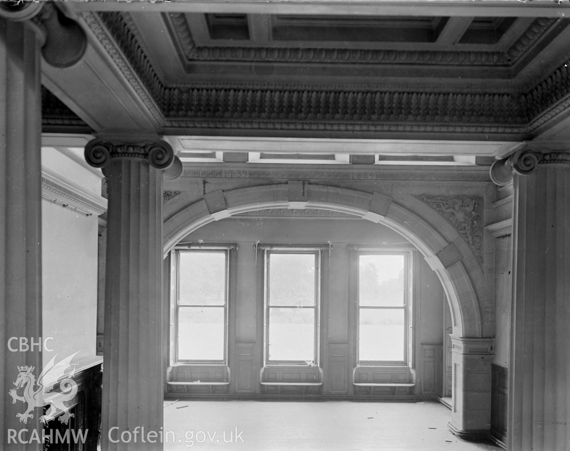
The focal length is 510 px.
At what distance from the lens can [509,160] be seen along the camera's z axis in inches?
120

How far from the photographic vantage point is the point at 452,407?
275 inches

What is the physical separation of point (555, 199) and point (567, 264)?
37 centimetres

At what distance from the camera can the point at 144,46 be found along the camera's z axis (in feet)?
7.92

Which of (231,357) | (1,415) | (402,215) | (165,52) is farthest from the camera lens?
(231,357)

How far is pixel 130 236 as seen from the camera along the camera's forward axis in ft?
9.71

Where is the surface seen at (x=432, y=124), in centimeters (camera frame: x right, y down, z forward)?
(87, -59, 301)

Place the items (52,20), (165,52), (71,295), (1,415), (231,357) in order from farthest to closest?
(231,357) → (71,295) → (165,52) → (52,20) → (1,415)

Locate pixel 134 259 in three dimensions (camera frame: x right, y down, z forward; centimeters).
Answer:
(-87, 20, 297)

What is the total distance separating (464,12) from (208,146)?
2152mm

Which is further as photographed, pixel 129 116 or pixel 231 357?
pixel 231 357

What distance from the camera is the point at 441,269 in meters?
6.60

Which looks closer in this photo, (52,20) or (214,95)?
(52,20)

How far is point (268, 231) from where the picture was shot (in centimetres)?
900

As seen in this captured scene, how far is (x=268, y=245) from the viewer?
8977mm

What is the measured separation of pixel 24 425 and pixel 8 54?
90cm

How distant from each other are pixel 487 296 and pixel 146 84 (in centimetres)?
533

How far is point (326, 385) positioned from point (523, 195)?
661 centimetres

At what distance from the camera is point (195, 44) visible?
274 cm

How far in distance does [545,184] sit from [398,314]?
648cm

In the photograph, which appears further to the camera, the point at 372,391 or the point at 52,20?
the point at 372,391

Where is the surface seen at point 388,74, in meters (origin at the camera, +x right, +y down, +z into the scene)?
(0.59, -0.86, 2.90)

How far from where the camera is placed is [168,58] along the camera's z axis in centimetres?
266
